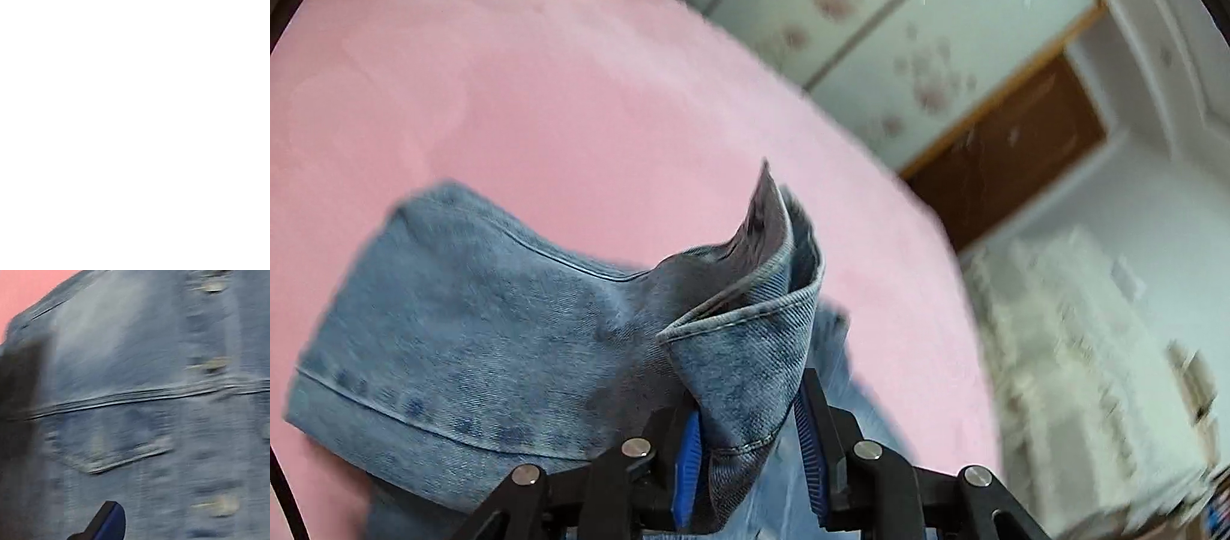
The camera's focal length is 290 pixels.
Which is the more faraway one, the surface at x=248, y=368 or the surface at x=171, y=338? The surface at x=171, y=338.
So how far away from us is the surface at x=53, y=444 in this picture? Roughly 0.273 meters.
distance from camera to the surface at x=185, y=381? Roughly 0.231 meters.
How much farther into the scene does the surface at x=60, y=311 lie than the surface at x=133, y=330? Roughly 0.075 meters.
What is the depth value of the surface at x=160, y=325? Roughly 0.267 meters.
